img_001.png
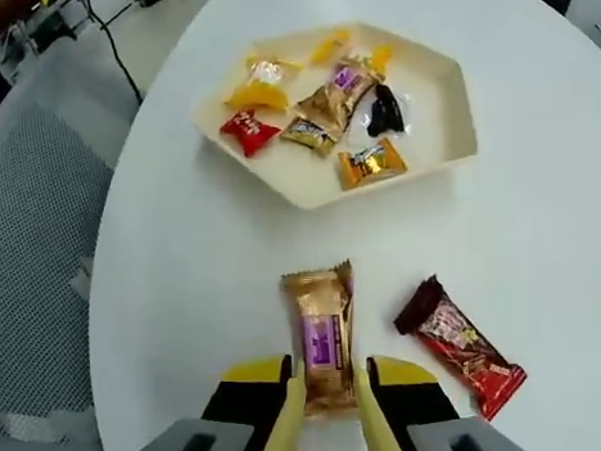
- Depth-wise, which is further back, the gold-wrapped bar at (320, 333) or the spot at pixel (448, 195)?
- the spot at pixel (448, 195)
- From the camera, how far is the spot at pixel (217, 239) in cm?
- 18 cm
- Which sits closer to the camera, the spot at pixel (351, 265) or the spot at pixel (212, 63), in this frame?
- the spot at pixel (351, 265)
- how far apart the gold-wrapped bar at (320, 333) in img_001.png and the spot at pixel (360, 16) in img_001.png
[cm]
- 39 cm
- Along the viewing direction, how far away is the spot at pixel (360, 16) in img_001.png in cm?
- 29 cm
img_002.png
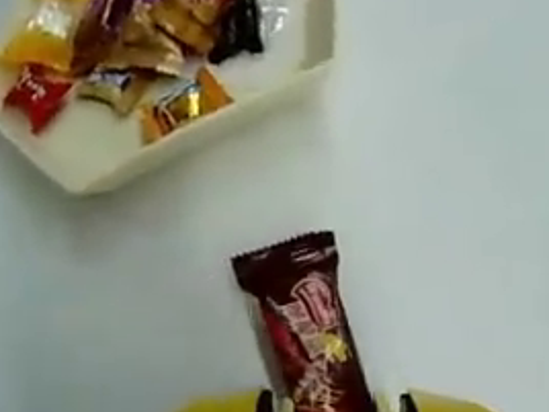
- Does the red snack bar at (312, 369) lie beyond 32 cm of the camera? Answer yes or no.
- no
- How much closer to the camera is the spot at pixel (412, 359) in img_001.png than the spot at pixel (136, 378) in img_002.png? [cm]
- 3 cm
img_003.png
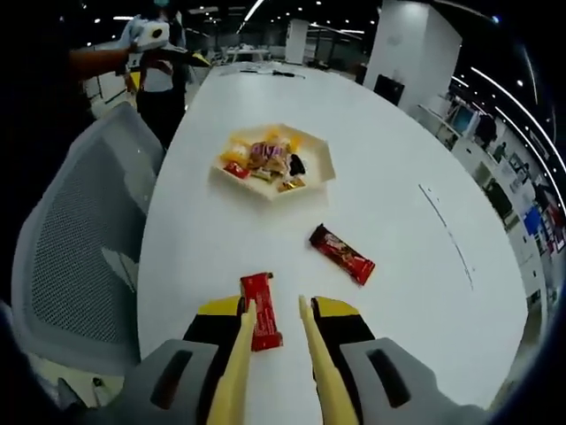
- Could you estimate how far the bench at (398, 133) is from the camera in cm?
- 57 cm
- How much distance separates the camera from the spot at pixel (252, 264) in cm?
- 22 cm
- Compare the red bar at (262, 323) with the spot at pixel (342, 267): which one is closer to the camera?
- the red bar at (262, 323)
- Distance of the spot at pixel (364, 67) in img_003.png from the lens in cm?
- 233 cm
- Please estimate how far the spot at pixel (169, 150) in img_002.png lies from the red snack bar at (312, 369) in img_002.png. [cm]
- 10 cm
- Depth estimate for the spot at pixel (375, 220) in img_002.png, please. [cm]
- 17 cm
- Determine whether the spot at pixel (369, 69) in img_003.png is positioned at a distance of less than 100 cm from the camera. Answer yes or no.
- no
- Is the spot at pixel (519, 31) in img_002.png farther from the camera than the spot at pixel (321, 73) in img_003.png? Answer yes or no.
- no
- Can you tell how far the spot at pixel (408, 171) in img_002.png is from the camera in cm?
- 18 cm
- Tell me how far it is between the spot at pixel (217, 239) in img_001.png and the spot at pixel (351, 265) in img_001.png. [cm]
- 9 cm
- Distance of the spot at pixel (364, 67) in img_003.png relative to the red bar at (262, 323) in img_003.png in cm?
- 387 cm
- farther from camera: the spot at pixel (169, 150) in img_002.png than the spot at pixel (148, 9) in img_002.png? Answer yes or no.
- no
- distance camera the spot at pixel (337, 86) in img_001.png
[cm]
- 18 cm
